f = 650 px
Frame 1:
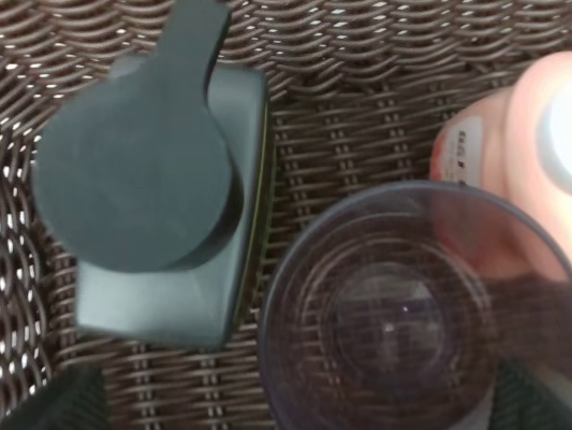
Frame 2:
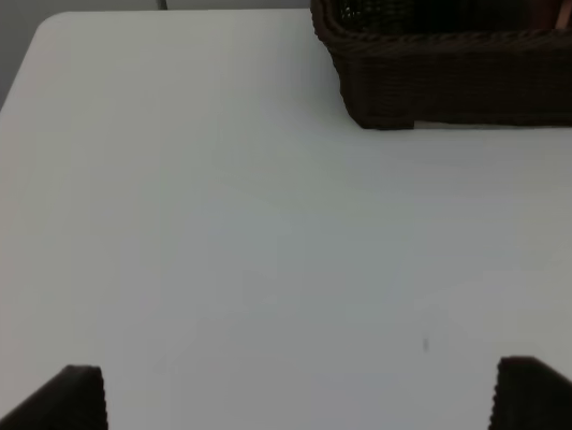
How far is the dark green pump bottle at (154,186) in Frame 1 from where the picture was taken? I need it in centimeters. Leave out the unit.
11
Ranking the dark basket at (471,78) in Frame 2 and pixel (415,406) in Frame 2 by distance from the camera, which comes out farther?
dark basket at (471,78) in Frame 2
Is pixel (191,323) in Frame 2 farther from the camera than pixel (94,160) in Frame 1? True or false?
true
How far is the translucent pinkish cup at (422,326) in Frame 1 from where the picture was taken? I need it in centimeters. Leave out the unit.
24
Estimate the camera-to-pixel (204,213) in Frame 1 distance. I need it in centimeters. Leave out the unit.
11
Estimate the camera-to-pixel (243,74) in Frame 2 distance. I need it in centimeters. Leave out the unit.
60
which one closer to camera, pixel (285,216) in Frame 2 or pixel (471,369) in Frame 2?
pixel (471,369) in Frame 2
